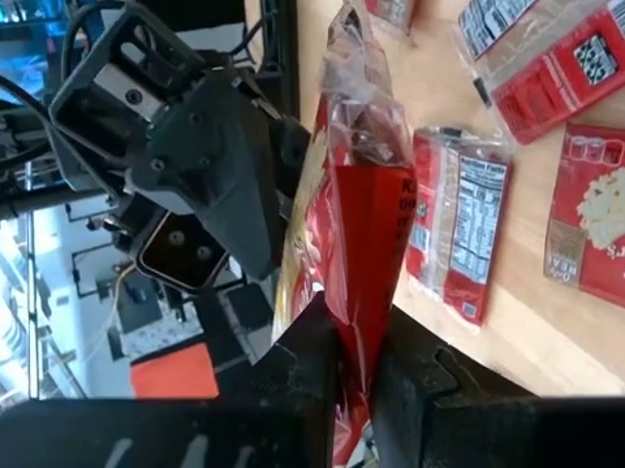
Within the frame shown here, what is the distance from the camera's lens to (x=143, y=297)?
14.945 ft

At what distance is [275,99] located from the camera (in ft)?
1.84

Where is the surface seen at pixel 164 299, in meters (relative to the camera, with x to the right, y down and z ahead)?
(-1.567, 0.697, 4.470)

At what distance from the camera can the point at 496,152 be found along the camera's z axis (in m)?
0.31

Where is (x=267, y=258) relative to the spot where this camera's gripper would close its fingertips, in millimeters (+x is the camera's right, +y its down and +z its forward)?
(-25, -13, 27)

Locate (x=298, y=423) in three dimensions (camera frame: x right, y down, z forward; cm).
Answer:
(-0.1, 1.6, 3.5)

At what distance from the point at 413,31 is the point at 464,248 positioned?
188 millimetres

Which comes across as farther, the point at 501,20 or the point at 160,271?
the point at 501,20

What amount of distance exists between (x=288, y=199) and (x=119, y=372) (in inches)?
225.85

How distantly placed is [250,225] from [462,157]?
0.24 meters

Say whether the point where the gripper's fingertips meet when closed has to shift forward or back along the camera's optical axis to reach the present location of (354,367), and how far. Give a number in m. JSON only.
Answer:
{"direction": "back", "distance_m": 0.025}

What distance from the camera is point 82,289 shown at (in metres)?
5.06

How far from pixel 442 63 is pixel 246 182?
0.25 m

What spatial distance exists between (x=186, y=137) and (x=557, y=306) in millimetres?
284

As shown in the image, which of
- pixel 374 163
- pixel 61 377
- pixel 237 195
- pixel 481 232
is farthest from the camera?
pixel 61 377

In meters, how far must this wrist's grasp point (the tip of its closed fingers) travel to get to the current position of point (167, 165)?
0.10

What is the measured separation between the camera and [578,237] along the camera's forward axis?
0.855 feet

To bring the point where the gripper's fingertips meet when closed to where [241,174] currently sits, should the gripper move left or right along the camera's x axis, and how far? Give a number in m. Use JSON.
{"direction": "left", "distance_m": 0.036}

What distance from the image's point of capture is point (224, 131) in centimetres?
16.2

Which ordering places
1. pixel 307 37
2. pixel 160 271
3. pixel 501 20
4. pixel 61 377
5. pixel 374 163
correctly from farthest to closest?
pixel 61 377 → pixel 307 37 → pixel 501 20 → pixel 160 271 → pixel 374 163

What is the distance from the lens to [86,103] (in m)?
0.17

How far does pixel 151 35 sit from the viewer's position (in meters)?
0.16

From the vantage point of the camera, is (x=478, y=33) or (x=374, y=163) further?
(x=478, y=33)

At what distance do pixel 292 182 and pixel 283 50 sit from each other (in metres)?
0.38

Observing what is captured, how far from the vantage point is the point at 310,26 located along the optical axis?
494 millimetres

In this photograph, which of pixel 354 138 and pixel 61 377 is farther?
pixel 61 377

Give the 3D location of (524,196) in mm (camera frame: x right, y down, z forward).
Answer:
(153, -27, 303)
